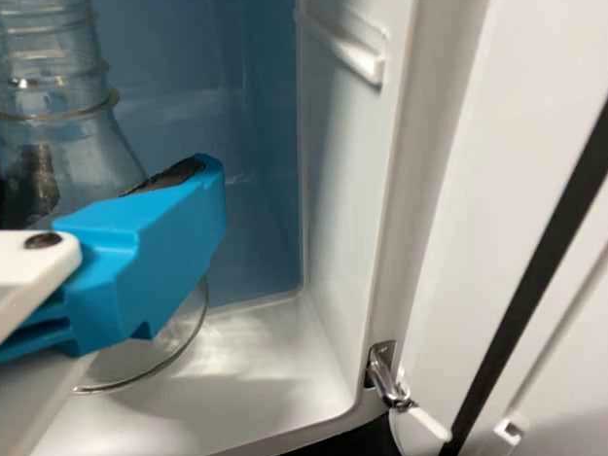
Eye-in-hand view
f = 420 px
From the lens, the surface at (416,313) is about 16 centimeters away.
The camera is separated from the surface at (414,49) by 11 centimeters.
The distance from the surface at (373,328) to the surface at (263,289) is 11 centimeters.
The surface at (568,289) appears at a camera distance of 11 centimeters.
The Euclidean distance from the surface at (414,49) to the surface at (416,313) measures 9 centimeters.
The z-distance from the camera to the surface at (214,83) is 29 centimeters.
The surface at (214,83) and the surface at (568,289) sit about 25 centimeters from each other.
The surface at (263,289) is at a depth of 27 centimeters.
